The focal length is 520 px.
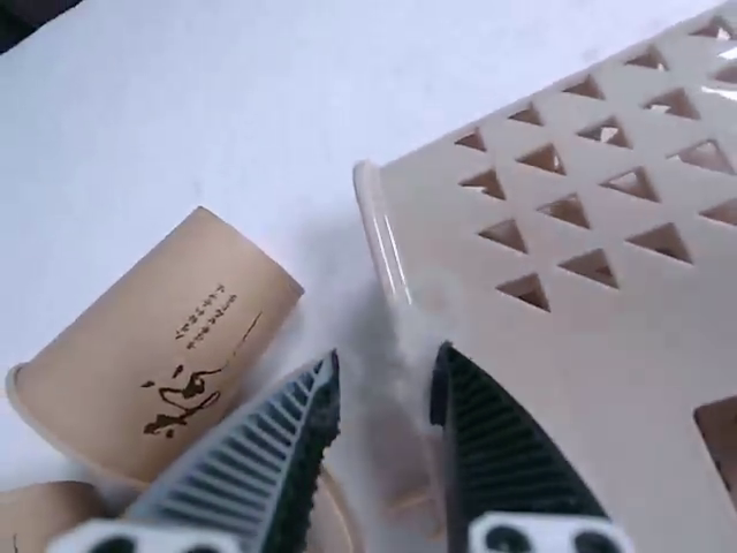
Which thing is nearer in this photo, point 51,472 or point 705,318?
point 705,318

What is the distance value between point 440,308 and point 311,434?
2.18 inches

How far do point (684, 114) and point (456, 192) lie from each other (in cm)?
6.9

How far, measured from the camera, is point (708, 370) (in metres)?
0.129

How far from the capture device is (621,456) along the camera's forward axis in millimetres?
128

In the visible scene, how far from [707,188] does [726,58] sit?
43 mm

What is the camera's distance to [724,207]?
14.0 centimetres

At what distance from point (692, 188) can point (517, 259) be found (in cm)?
5.0

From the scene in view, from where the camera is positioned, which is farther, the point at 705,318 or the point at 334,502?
the point at 334,502

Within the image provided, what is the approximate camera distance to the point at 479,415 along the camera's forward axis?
0.117m

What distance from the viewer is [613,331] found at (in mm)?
138

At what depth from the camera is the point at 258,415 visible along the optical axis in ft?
0.382

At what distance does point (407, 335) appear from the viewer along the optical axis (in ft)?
0.502

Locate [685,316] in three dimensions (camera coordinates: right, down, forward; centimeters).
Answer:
(8.2, 0.9, 13.4)

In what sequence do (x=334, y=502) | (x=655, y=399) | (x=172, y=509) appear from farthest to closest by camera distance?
(x=334, y=502), (x=655, y=399), (x=172, y=509)

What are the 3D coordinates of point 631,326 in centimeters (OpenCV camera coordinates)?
(6.9, 1.2, 13.7)

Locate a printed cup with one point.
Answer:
(151, 346)

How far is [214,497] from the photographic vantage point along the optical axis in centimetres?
9.6
